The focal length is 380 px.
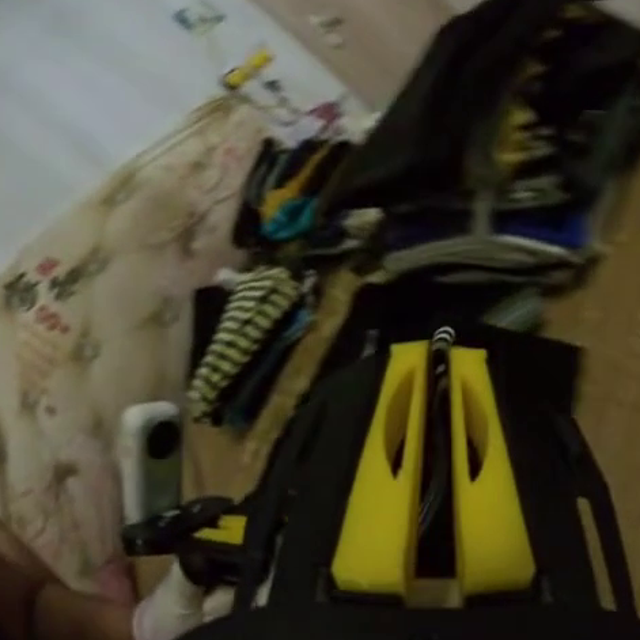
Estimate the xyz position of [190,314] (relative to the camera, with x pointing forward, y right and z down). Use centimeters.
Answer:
(128.1, -43.4, -2.4)

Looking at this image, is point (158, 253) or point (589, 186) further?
point (158, 253)

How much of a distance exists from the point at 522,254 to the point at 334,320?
1.453ft

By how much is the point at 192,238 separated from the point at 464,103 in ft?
3.753

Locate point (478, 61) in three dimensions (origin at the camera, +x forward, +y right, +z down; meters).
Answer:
(0.282, 0.124, -0.236)

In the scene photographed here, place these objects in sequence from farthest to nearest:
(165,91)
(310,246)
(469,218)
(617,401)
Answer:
1. (165,91)
2. (310,246)
3. (469,218)
4. (617,401)

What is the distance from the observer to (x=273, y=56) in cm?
143.1

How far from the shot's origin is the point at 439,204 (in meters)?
0.381

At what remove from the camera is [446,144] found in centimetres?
27.8

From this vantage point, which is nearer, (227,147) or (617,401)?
(617,401)

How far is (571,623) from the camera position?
35 millimetres

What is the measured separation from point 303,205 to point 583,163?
0.606 meters

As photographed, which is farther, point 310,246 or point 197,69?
point 197,69

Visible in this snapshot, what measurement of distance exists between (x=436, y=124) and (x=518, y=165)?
76mm

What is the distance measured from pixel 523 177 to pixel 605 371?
0.179 meters

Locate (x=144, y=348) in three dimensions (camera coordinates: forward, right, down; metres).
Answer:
(1.237, -0.586, 0.080)

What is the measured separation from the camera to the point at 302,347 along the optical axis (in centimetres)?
78.6

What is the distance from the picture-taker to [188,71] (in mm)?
1329

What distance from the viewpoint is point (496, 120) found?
268 mm

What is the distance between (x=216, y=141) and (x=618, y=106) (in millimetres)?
1310

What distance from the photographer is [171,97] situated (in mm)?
1312

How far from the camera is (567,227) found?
28.0cm

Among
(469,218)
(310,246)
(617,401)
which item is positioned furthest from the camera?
(310,246)
